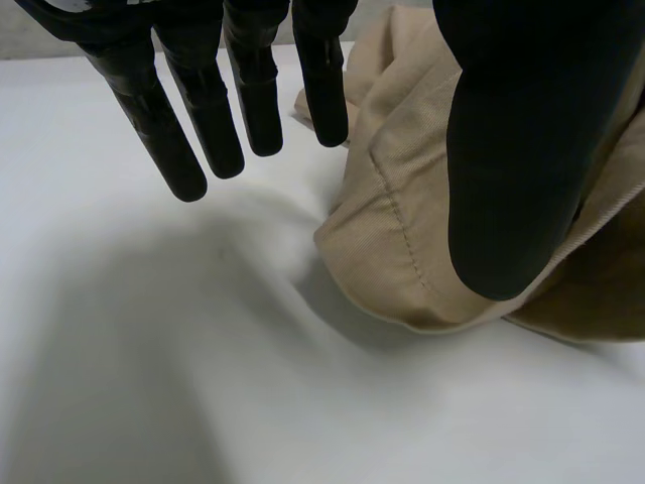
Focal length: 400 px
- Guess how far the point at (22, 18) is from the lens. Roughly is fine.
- The point at (22, 18) sits about 19 in away.
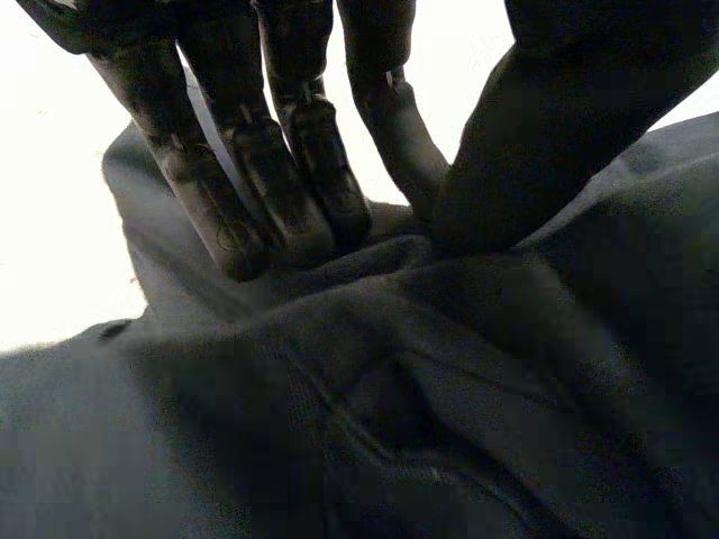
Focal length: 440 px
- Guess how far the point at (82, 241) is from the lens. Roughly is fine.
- The point at (82, 241) sits about 16 in away.
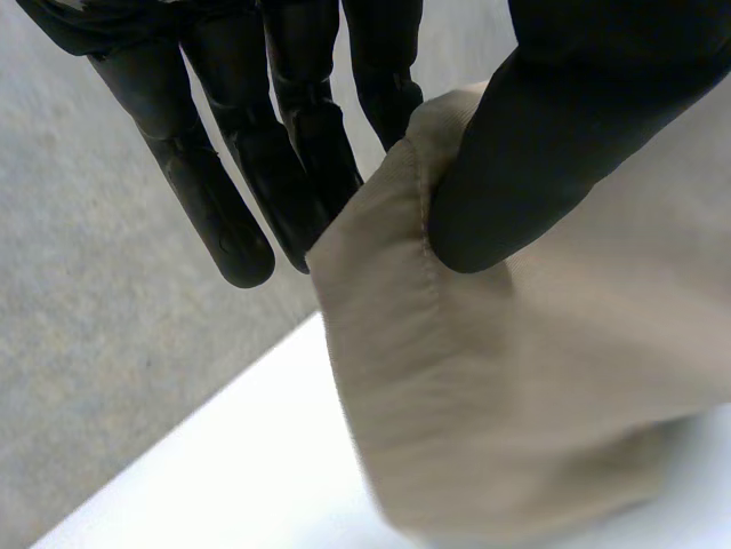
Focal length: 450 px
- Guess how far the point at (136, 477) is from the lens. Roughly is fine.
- The point at (136, 477) sits about 23 in away.
